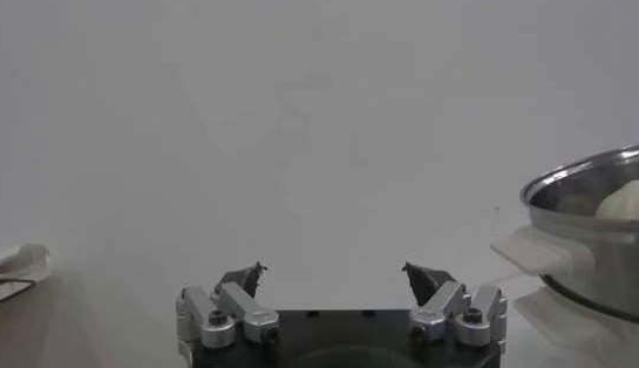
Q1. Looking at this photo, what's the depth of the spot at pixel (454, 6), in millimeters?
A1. 634 millimeters

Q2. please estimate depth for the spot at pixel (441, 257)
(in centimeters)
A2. 69.3 centimeters

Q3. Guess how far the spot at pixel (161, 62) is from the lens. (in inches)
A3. 23.8 inches

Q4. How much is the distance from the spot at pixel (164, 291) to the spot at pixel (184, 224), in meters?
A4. 0.124 meters

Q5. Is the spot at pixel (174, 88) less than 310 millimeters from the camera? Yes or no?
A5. no

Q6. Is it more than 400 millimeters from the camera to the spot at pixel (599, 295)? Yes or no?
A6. no

